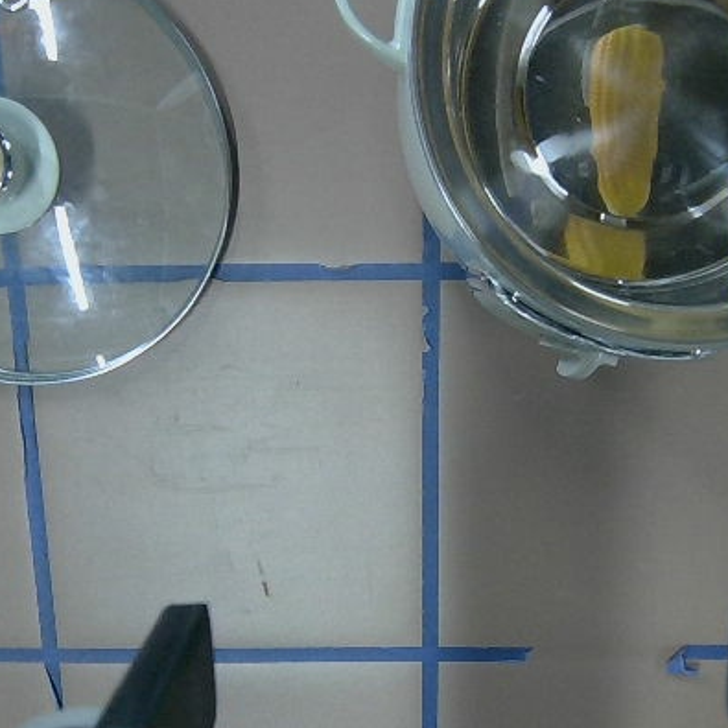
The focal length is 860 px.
1. What's the corn located at (623, 78)'s width?
Approx. 34 millimeters
2. length the corn located at (623, 78) please
Approx. 93 millimeters
3. Estimate, in the real 3D scene, the distance from the corn located at (623, 78) to the lid located at (21, 168).
Approx. 308 millimeters
4. For this image, determine the depth of the lid located at (21, 168).
Approx. 436 millimeters
